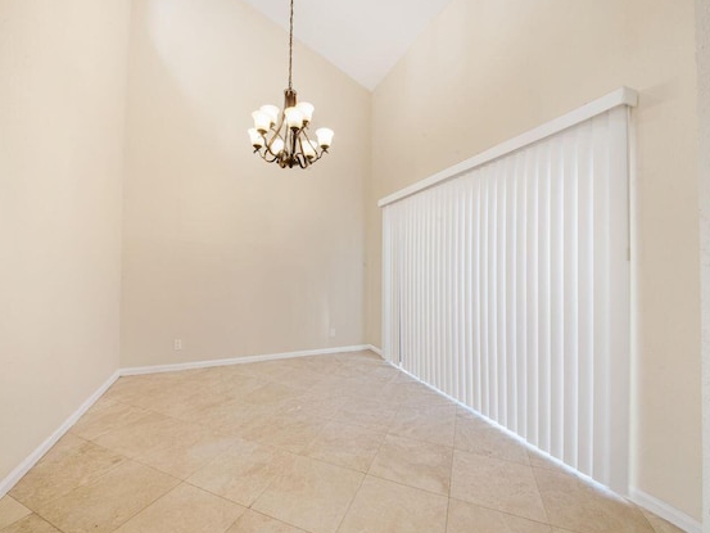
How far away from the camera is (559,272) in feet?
6.81

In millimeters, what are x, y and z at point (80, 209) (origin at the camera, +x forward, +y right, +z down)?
(2690, -2313, -475)

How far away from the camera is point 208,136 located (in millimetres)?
4098

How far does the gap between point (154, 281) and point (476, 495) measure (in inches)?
153

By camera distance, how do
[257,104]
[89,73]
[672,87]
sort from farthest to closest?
[257,104]
[89,73]
[672,87]

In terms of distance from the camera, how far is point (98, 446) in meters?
2.21

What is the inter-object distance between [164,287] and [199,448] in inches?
92.1

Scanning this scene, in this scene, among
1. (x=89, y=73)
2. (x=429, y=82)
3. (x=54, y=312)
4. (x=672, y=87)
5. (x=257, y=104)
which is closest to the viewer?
(x=672, y=87)

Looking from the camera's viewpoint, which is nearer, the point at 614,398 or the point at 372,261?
the point at 614,398

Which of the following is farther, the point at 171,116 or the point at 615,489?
the point at 171,116

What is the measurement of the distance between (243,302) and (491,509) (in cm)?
352

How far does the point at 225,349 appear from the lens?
4144 mm

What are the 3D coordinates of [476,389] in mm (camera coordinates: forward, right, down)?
(2760, 1062, 1072)

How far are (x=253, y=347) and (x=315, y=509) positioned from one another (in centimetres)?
292

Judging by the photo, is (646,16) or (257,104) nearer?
(646,16)

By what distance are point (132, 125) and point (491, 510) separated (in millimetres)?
4869

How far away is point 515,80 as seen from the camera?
8.00 ft

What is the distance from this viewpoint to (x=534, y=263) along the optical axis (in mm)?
2229

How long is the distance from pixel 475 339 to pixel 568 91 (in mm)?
1940

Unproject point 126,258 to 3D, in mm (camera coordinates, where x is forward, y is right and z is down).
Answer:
(3719, -2661, -89)

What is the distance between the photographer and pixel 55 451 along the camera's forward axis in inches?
84.3

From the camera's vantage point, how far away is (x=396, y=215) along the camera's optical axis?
4197 mm

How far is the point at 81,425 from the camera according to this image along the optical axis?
2506mm
